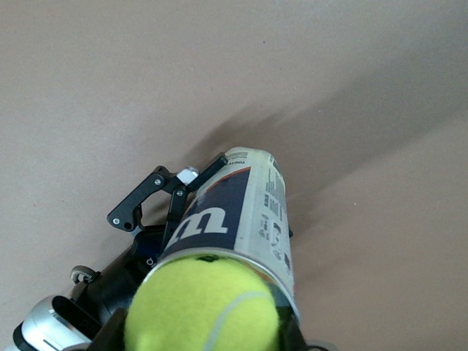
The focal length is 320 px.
**If the hand keeps moving straight where it points, how far until the fingertips are level with the can? Report lengths in millimeters.**
20 millimeters

**What is the fingertip distance to the yellow tennis ball? Report lengths in millimeters.**
44 millimeters

**Work out how much the end effector should move sideways and vertically to point at the can. Report lengths in millimeters.**
17 millimeters right and 47 millimeters up

